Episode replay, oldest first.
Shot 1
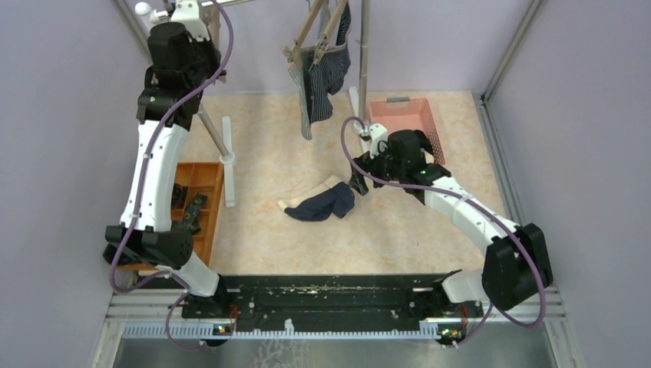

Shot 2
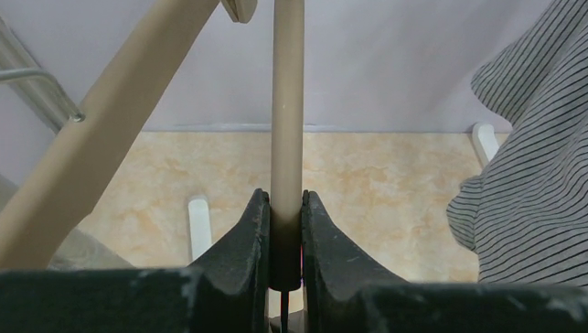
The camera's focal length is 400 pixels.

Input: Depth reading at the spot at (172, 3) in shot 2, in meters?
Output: 0.191
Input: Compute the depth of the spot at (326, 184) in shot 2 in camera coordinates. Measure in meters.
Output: 0.634
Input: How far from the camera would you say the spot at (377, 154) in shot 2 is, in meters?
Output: 0.662
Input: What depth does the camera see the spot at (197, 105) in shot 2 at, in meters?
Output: 0.627
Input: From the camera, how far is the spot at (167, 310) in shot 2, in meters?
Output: 0.035
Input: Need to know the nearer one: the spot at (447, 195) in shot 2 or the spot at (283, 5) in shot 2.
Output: spot at (283, 5) in shot 2
